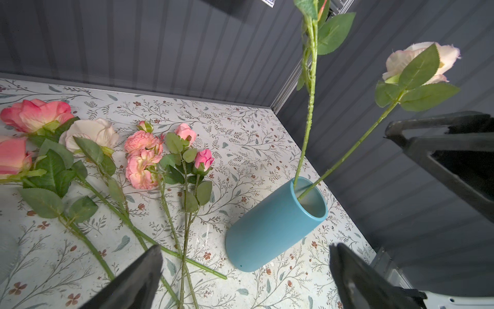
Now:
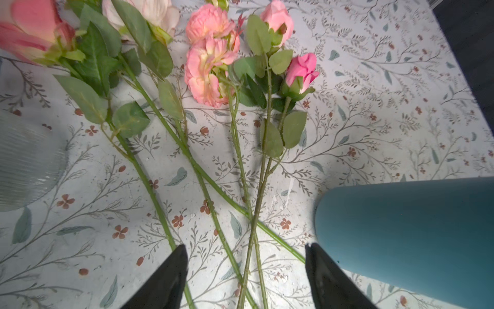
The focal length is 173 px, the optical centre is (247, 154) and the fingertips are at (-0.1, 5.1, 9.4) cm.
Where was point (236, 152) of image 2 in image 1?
[167, 215]
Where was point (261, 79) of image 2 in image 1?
[179, 166]
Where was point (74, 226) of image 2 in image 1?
[26, 307]
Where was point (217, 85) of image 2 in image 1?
[149, 175]
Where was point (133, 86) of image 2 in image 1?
[84, 186]
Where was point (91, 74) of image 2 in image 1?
[46, 183]
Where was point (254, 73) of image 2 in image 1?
[174, 163]
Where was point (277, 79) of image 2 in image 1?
[190, 164]
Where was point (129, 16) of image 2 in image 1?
[87, 145]
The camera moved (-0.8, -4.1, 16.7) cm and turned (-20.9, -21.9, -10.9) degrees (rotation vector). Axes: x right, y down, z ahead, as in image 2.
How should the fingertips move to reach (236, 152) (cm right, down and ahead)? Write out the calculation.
In image 1: (167, 215)
Lens distortion: small, but non-square pixels can throw off triangulation
Estimated depth: about 22.0 cm
Right of the camera = (x - centre x) * depth / focal length = (236 - 247) * 22.0 / 173 = -1.4 cm
Down from the camera = (y - centre y) * depth / focal length = (152 - 154) * 22.0 / 173 = -0.3 cm
Offset = (right, down, depth) - fingertips = (-1.4, -0.3, 22.0) - (-0.1, 5.1, 9.4) = (-1.3, -5.4, 12.6) cm
If I closed now, would that point be between the fingertips? no
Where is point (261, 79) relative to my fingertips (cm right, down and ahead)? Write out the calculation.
In image 1: (179, 166)
Lens distortion: small, but non-square pixels can throw off triangulation
Estimated depth: about 26.8 cm
Right of the camera: about 2.3 cm
Down from the camera: about -10.9 cm
Offset = (right, down, depth) - fingertips = (2.3, -10.9, 26.8) - (-0.1, 5.1, 9.4) = (2.4, -16.0, 17.4) cm
If I closed now, would that point be between the fingertips? no
